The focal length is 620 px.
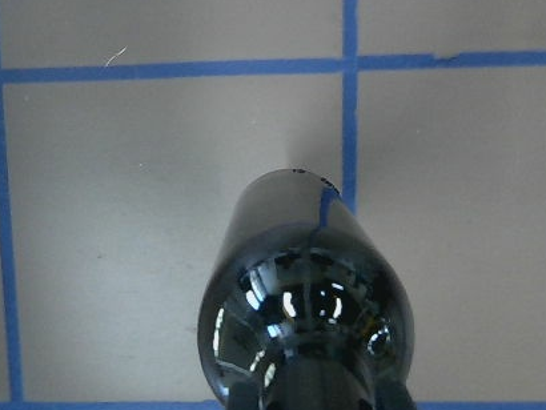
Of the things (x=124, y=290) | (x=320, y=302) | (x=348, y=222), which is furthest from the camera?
(x=124, y=290)

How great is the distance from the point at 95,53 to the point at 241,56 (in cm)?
9.9

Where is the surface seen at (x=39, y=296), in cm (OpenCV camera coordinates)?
(-16.6, 6.5, 44.1)

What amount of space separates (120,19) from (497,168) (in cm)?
26.9

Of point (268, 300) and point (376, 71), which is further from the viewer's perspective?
point (376, 71)

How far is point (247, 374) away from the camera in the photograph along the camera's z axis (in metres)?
0.190

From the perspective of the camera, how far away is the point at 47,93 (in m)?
0.418

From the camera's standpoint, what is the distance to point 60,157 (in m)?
0.424

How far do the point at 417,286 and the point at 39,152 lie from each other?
0.906ft

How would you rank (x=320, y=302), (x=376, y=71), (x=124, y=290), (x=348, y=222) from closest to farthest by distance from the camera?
1. (x=320, y=302)
2. (x=348, y=222)
3. (x=376, y=71)
4. (x=124, y=290)

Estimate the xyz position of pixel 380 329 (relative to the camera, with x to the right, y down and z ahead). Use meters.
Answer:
(0.034, 0.040, 0.197)

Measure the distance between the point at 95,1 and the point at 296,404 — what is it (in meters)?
0.339

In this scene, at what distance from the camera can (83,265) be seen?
0.435 m

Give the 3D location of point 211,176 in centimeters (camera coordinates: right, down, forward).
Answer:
(-4.2, -2.0, 42.0)

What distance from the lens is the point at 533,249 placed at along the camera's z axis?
41.5 cm

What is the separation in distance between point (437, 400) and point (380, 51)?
0.803 ft

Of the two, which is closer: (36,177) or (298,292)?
(298,292)

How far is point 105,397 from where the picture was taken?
0.450 meters

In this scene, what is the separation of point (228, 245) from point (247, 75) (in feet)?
0.666

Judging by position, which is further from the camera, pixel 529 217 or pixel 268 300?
pixel 529 217

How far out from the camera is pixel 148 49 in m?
0.409

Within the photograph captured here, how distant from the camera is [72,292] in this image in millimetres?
439

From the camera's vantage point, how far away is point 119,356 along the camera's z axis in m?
0.444
